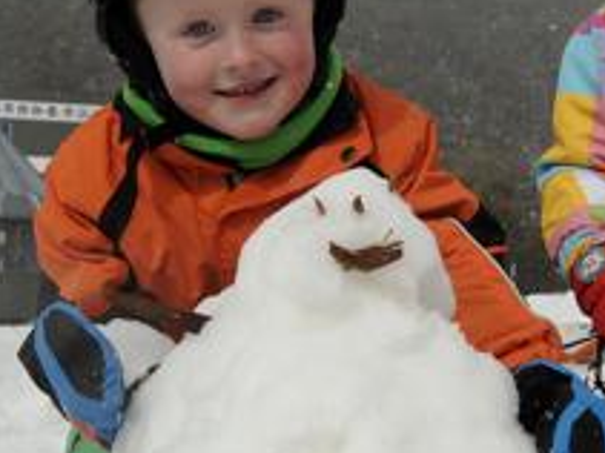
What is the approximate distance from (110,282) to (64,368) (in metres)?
0.30

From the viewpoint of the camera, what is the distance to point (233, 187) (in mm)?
2265

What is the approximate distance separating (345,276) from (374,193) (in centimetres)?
18

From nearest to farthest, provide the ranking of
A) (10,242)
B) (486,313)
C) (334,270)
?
1. (334,270)
2. (486,313)
3. (10,242)

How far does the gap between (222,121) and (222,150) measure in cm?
7

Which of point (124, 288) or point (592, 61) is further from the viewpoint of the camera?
point (592, 61)

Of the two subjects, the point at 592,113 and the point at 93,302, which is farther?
the point at 592,113

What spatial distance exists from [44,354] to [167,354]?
8.4 inches

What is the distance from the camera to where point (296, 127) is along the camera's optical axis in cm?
223

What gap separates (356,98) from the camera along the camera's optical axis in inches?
92.3

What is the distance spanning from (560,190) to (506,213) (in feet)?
52.6

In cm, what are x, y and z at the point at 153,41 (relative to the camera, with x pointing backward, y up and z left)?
(-220, 34, 27)

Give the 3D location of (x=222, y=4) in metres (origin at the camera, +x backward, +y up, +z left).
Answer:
(-2.11, 0.40, 0.14)

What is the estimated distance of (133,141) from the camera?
2.26m

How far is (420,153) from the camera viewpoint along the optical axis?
2309 mm

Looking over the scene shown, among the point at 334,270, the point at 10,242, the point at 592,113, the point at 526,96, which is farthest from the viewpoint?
the point at 526,96

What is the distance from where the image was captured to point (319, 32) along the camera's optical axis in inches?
92.6

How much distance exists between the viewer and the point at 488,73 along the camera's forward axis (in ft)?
210

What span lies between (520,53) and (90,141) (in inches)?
2651

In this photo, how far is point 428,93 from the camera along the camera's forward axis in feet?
196

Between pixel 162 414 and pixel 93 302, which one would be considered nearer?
pixel 162 414

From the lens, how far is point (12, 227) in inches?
594

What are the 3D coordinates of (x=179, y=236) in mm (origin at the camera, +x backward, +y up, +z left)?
(-2239, -19, 231)
